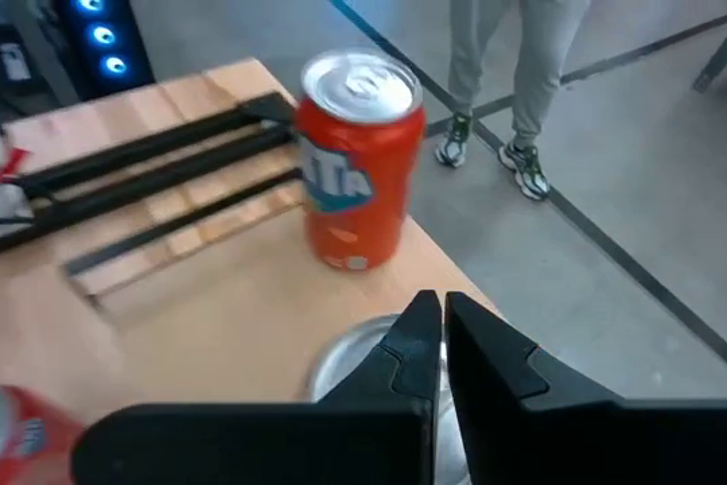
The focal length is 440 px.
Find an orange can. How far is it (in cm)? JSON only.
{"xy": [360, 116], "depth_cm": 19.5}
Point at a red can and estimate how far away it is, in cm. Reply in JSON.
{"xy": [30, 433], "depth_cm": 23.9}
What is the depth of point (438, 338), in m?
0.079
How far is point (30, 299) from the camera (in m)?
0.393
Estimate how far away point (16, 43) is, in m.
1.412
